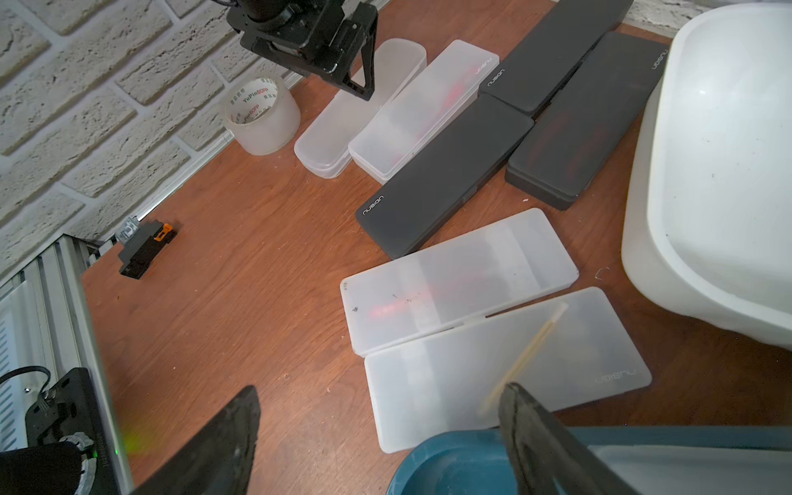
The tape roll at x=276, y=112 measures 91 mm across.
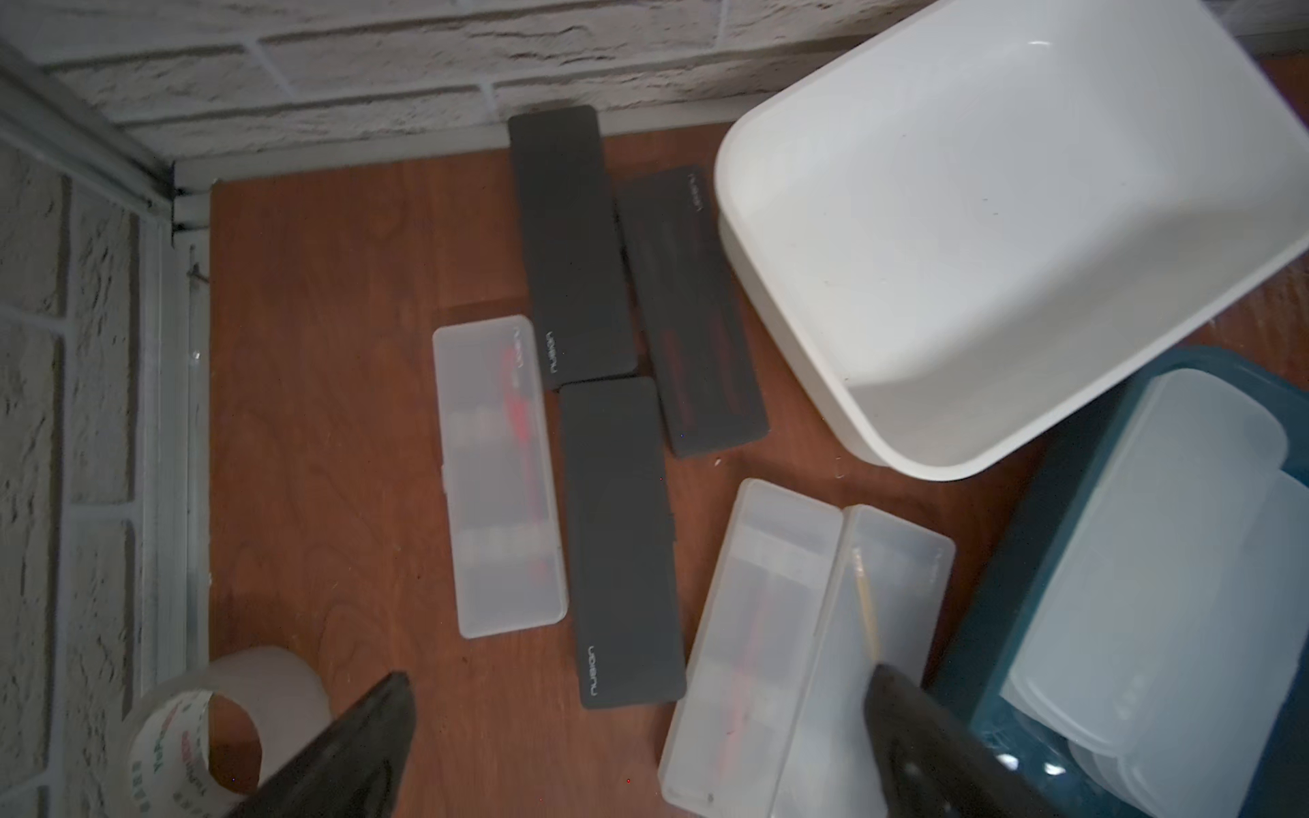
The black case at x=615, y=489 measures 71 mm across.
